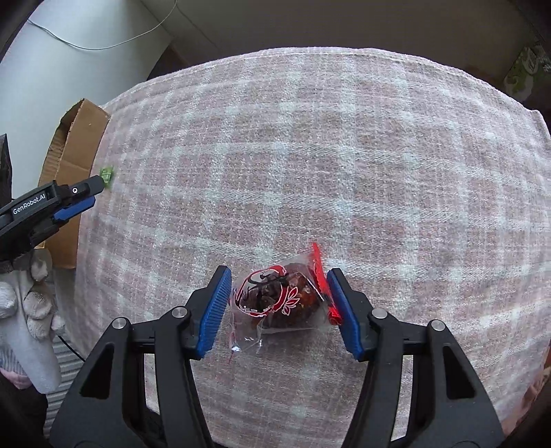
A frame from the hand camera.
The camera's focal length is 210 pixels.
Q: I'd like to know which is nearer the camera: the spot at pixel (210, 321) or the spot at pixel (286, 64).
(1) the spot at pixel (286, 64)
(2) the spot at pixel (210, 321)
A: 2
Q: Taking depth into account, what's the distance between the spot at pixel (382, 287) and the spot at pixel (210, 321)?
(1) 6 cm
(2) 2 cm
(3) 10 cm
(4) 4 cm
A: 3
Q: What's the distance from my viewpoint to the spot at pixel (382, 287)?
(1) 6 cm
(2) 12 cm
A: 2
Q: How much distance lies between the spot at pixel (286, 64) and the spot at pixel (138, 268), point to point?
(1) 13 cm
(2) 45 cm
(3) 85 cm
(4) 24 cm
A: 4
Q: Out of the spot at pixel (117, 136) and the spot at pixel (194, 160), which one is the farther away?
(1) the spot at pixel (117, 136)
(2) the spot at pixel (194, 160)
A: 1
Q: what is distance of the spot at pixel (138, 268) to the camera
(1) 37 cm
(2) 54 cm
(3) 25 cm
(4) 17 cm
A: 4
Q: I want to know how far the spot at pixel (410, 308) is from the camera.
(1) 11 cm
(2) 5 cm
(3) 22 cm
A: 1
